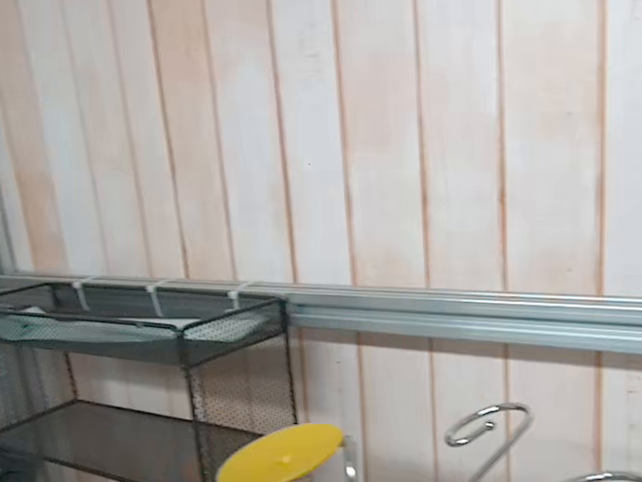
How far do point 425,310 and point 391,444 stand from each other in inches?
6.06

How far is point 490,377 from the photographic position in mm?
490

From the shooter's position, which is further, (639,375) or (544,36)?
(544,36)

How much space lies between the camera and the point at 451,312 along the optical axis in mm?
457

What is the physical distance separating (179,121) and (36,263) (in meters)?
0.285

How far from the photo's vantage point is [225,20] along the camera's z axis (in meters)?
0.615

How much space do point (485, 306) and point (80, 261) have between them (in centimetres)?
51.4

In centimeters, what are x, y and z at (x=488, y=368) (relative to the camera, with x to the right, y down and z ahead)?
(13.8, 9.9, 49.0)

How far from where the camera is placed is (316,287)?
55.0 centimetres

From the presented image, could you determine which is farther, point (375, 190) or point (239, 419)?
point (239, 419)

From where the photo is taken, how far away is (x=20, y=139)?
801 mm

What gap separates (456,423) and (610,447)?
13.2 centimetres

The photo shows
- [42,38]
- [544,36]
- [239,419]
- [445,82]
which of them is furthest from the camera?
[42,38]

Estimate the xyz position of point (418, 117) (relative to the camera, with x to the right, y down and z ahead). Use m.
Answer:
(0.081, -0.090, 0.510)

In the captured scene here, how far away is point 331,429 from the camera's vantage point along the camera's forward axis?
0.386 meters

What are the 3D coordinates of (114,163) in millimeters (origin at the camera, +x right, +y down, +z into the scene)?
(-207, -69, 723)

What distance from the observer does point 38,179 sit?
79.4 centimetres

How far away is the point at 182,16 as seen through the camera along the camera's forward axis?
0.643m

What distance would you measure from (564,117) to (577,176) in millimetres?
41

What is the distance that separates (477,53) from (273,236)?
0.246 meters

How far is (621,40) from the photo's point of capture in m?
0.410

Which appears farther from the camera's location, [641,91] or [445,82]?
[445,82]

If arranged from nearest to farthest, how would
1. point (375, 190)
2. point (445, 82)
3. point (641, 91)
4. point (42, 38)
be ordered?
point (641, 91)
point (445, 82)
point (375, 190)
point (42, 38)
